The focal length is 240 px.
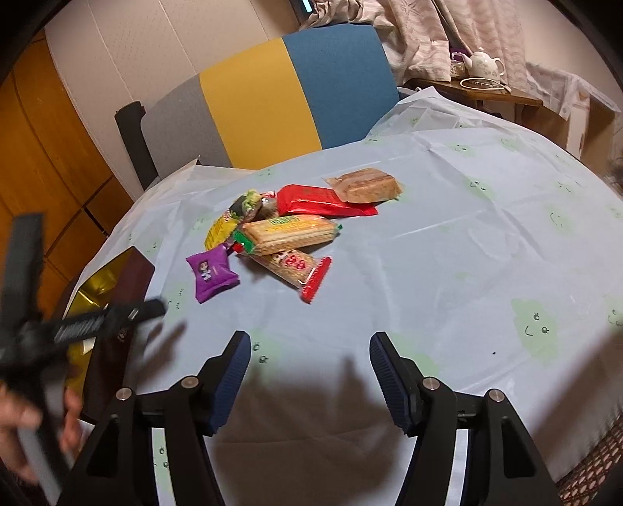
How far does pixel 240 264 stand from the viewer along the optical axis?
27.7cm

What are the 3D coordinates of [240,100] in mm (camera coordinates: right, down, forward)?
(-276, -680, 746)

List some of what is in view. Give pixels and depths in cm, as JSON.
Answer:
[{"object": "purple packet", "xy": [212, 274], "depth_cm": 24.3}]

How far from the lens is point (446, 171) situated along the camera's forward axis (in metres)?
0.284

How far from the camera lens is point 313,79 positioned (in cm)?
70.2

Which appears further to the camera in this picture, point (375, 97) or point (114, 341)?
point (375, 97)

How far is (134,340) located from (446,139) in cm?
60.8

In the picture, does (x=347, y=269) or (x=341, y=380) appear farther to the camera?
(x=347, y=269)

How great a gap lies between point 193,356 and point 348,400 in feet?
0.506

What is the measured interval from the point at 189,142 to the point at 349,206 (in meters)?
0.943

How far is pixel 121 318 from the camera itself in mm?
117

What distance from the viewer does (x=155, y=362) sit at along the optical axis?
215 millimetres

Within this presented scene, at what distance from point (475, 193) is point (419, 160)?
114mm

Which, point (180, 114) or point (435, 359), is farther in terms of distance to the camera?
point (180, 114)

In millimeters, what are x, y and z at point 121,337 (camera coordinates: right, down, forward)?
(-244, 86, 232)

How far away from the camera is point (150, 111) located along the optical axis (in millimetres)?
751

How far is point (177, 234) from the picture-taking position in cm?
38.2

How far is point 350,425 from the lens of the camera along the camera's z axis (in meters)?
0.137
